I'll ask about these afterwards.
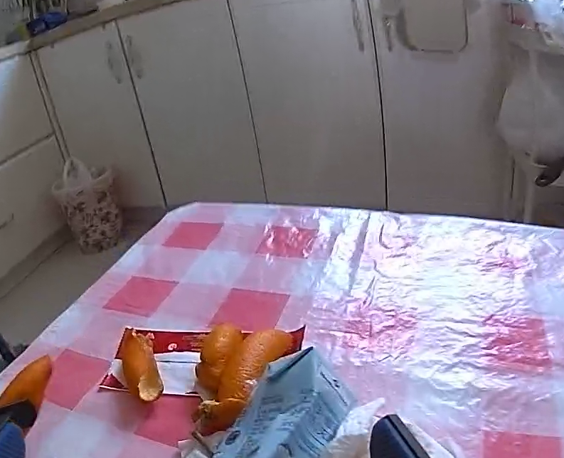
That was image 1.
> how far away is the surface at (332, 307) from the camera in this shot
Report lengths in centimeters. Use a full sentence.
The camera depth at the surface at (332, 307) is 35.3 cm.
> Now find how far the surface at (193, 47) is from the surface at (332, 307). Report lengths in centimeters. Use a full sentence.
Between the surface at (332, 307) and the surface at (193, 47), the distance is 105.3 cm.
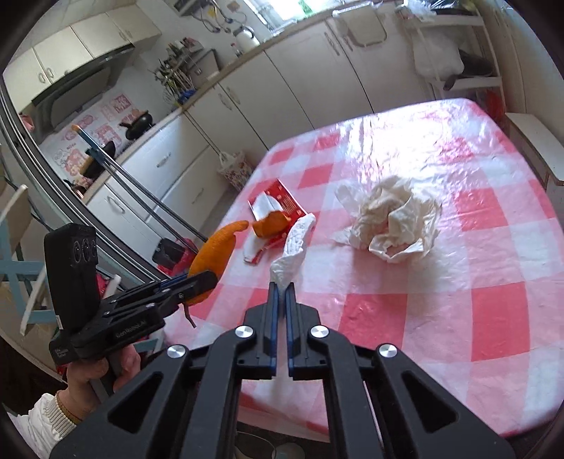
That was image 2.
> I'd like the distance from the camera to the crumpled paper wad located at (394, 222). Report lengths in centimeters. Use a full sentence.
The camera's distance to the crumpled paper wad located at (394, 222) comes out to 15.4 cm.
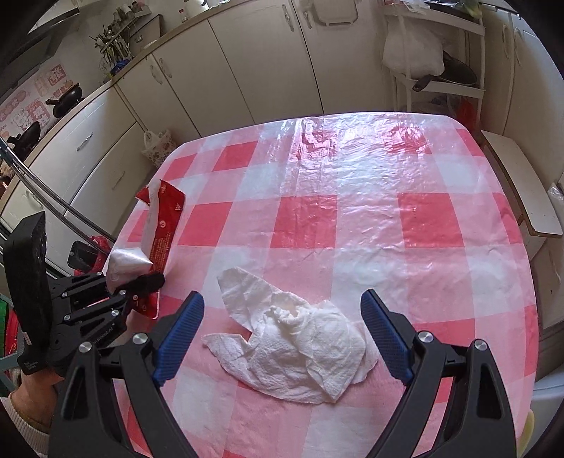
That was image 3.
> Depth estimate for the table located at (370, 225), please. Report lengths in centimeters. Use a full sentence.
Seen from the camera, the table located at (370, 225) lies at a depth of 16.3 cm.
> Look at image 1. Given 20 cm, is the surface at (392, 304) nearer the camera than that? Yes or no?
no
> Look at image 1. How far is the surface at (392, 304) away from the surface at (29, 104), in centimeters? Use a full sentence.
The distance separating the surface at (392, 304) and the surface at (29, 104) is roughly 143.3 cm.
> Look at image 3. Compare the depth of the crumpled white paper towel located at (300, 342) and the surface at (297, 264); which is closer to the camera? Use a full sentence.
Between the crumpled white paper towel located at (300, 342) and the surface at (297, 264), the lens is nearest to the crumpled white paper towel located at (300, 342).
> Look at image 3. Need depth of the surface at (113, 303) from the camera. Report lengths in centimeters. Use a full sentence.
Along the camera's viewing axis, the surface at (113, 303) is 13.0 cm out.
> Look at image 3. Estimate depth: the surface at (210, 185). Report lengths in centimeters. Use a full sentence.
The camera depth at the surface at (210, 185) is 25.5 cm.
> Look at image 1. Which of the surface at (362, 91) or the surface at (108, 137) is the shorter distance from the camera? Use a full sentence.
Between the surface at (362, 91) and the surface at (108, 137), the one closer to the camera is the surface at (362, 91).
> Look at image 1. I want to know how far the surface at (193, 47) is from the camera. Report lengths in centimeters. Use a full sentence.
From where the picture was taken, the surface at (193, 47) is about 117.8 cm away.
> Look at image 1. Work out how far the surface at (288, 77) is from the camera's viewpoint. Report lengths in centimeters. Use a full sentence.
The estimated depth of the surface at (288, 77) from the camera is 115.9 cm.
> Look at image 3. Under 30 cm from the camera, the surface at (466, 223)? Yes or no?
yes
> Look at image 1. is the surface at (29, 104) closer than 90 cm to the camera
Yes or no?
no
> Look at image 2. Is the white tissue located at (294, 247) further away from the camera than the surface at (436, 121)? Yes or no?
no
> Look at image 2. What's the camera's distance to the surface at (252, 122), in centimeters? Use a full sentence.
The z-distance from the camera to the surface at (252, 122) is 123.9 cm.
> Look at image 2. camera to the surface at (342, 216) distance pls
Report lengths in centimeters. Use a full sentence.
The surface at (342, 216) is at a depth of 24.8 cm.
